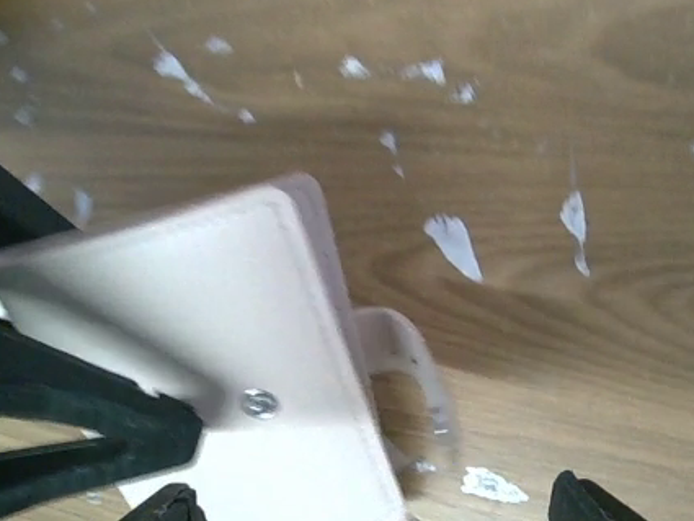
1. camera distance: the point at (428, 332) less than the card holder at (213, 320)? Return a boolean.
false
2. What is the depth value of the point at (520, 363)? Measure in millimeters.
177 millimeters
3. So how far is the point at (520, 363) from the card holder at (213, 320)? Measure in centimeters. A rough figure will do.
9 centimeters
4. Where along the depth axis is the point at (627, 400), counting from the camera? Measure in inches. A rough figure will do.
7 inches
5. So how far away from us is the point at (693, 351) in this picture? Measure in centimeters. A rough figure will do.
16 centimeters
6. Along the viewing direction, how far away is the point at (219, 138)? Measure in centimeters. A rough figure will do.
21 centimeters
